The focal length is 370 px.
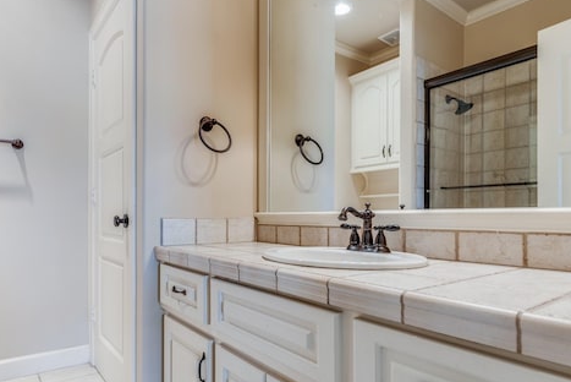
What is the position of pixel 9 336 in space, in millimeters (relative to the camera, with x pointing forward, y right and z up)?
(1909, -1509, -790)

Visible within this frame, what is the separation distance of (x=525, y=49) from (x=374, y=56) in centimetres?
51

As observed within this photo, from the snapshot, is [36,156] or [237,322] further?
[36,156]

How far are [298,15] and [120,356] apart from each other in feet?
6.05

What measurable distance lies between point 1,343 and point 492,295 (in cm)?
235

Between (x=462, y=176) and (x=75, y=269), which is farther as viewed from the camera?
(x=75, y=269)

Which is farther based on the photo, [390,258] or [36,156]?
[36,156]

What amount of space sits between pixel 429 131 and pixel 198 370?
1093 millimetres

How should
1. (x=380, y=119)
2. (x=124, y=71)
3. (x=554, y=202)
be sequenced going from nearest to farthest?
(x=554, y=202) → (x=380, y=119) → (x=124, y=71)

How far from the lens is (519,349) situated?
50 cm

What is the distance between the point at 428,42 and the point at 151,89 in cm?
104

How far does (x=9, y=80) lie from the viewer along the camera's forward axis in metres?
1.95

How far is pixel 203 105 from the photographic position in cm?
162

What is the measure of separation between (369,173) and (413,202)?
224 mm

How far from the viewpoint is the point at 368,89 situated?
1.46m

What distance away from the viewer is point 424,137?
1.29m

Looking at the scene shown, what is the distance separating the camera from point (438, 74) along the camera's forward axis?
126cm

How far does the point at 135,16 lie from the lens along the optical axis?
1.51m

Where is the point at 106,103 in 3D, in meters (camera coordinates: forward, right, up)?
(1.91, -0.95, 0.46)

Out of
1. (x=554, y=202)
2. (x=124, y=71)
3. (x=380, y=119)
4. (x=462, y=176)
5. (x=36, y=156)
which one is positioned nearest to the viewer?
(x=554, y=202)

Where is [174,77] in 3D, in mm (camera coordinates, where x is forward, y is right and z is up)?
(1530, -471, 475)

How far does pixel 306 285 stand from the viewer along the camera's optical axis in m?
0.78

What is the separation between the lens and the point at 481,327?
1.74ft
